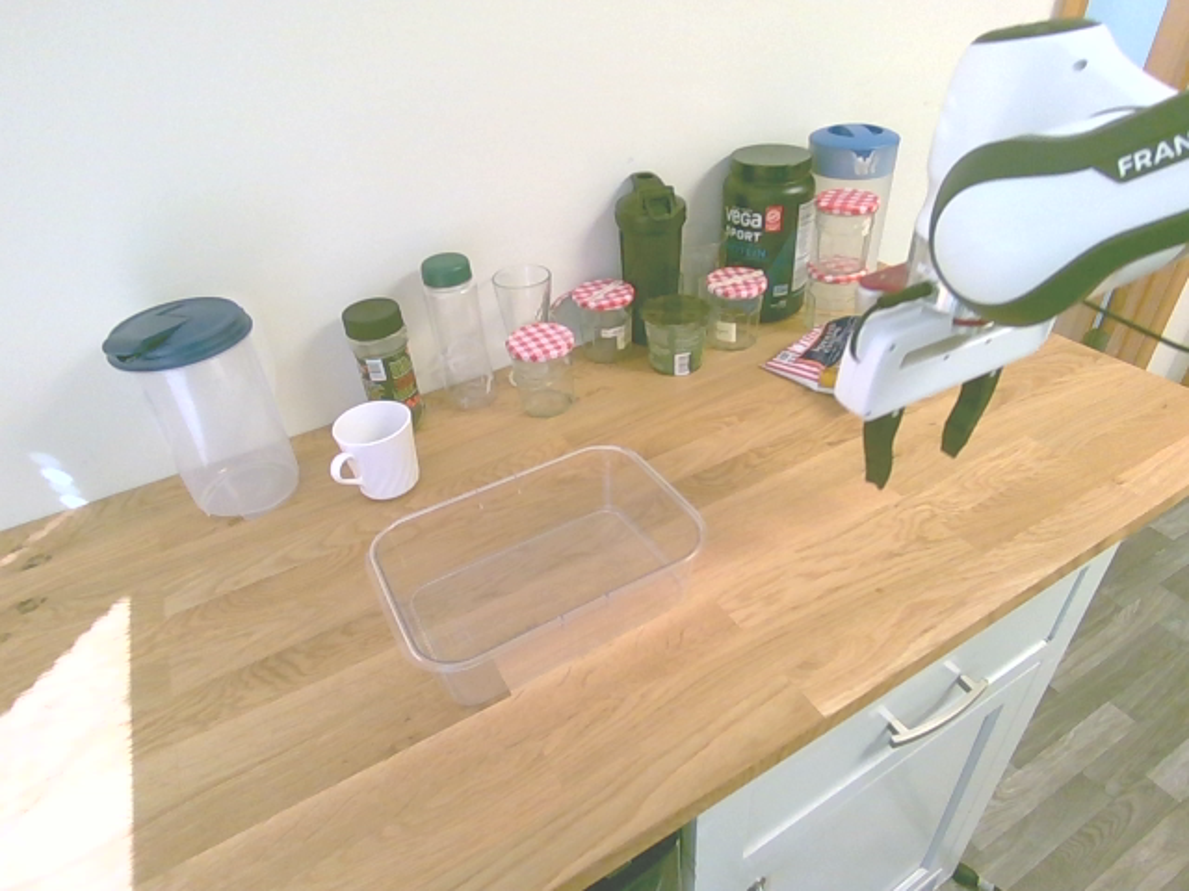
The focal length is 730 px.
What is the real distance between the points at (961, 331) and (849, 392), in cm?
9.6
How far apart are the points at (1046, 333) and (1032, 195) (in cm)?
28.7
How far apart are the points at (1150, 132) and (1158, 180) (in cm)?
2.1
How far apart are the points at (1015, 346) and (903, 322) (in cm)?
13.7
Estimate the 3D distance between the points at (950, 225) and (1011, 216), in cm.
3.4
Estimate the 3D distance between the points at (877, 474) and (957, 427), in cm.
9.0
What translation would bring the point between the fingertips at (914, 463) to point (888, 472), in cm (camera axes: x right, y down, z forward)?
-3.5, 0.7, -3.0
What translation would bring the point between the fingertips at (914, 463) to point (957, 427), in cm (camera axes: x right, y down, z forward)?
3.6, -3.1, -0.5
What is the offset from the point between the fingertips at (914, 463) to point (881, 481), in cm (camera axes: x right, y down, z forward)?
-3.9, 1.5, -2.4
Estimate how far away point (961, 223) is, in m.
0.387
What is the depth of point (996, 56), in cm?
43.4
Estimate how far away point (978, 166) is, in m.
0.380
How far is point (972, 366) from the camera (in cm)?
57.8
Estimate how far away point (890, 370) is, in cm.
53.7
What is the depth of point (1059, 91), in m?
0.424
